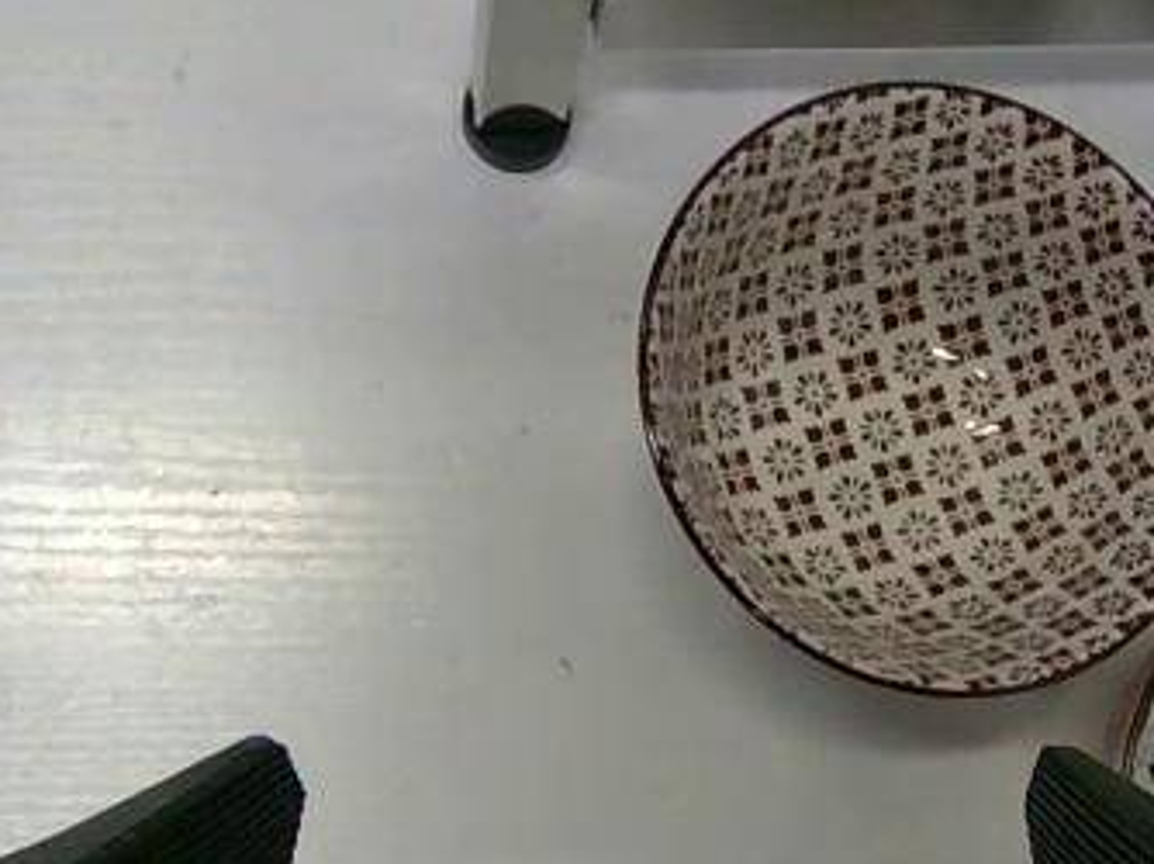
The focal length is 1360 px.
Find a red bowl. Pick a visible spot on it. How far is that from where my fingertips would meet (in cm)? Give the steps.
Where the fingertips would meet: at (655, 771), depth ≈ 14.9 cm
Red bowl: at (941, 385), depth ≈ 29.5 cm
Ahead = object depth - fingertip depth = 29.5 - 14.9 = 14.6 cm
Right of the fingertips ≈ 5.6 cm
Down from the fingertips ≈ -6.7 cm
Total distance = √(ahead² + right² + down²) = √(14.6² + 5.6² + (-6.7)²) = 17.0 cm
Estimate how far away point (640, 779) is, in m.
0.289
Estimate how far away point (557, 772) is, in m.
0.285
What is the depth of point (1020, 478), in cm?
29.1
